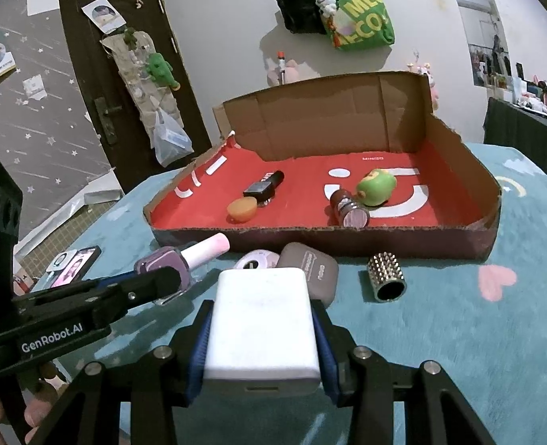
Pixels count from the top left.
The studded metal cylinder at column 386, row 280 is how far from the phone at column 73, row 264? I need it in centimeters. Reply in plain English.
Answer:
approx 46.1 centimetres
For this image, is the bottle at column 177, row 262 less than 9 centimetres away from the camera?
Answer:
no
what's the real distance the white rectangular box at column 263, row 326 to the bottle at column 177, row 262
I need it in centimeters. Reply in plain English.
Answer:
That's roughly 9.2 centimetres.
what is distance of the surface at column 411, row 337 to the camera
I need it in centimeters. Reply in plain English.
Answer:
13.1 centimetres, roughly.
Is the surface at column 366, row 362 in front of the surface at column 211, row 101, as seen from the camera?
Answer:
yes
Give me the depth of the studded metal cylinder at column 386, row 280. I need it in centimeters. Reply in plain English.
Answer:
Roughly 15.0 centimetres.
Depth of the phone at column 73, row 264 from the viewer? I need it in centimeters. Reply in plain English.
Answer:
The camera is 32.0 centimetres from the phone at column 73, row 264.
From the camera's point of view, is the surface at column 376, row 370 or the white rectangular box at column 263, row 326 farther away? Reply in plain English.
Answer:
That's the white rectangular box at column 263, row 326.
